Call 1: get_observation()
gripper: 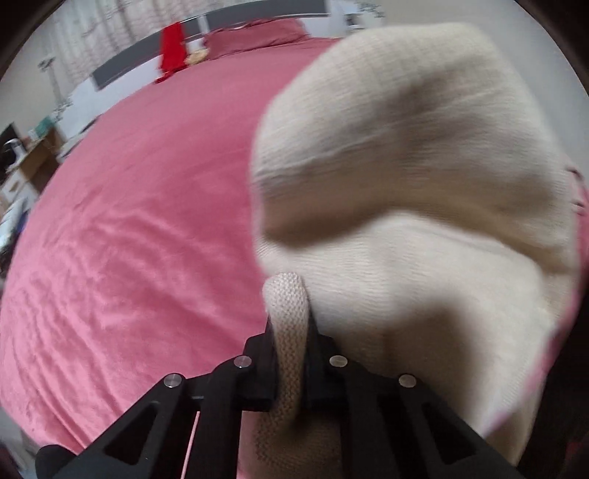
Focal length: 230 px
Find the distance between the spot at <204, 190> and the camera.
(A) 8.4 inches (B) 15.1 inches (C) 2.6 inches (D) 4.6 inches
(A)
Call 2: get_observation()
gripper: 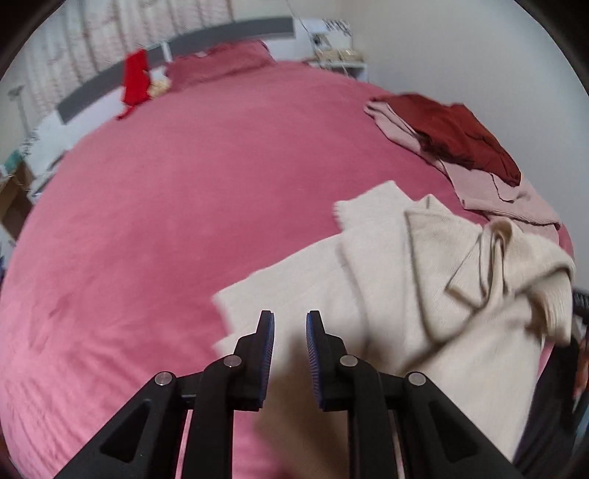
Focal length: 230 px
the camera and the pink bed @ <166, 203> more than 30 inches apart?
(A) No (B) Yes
(A)
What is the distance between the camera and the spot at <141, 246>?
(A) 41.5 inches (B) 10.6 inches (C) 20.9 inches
(B)
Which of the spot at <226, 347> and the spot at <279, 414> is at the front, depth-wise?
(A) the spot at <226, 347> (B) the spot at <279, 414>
(B)
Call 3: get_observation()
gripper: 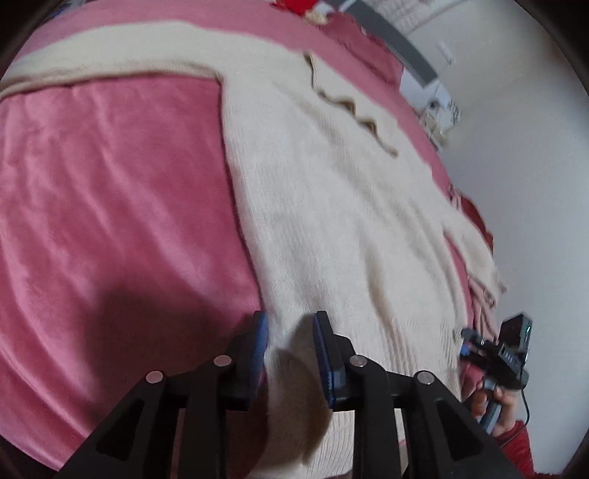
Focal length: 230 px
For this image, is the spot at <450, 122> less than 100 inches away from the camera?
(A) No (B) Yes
(B)
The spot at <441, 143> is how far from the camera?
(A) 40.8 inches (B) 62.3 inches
(B)
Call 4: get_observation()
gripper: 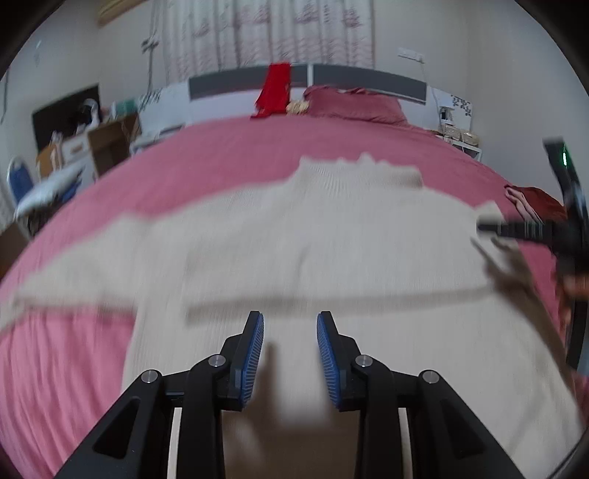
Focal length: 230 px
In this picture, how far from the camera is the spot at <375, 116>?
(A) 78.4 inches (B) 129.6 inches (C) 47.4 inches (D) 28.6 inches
(C)
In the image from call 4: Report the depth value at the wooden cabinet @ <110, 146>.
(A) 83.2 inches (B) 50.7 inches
(B)
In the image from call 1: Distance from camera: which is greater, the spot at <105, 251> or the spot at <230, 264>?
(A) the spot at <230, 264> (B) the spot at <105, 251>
(B)
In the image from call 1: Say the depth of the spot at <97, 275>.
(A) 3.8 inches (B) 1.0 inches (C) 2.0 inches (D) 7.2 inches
(D)
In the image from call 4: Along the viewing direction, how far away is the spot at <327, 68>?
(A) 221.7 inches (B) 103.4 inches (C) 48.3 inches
(C)
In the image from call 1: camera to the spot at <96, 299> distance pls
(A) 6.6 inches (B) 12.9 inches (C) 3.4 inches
(A)
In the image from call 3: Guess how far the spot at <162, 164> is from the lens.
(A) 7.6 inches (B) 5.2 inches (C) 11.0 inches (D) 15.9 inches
(B)
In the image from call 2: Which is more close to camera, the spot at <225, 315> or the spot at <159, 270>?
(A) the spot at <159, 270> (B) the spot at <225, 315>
(B)
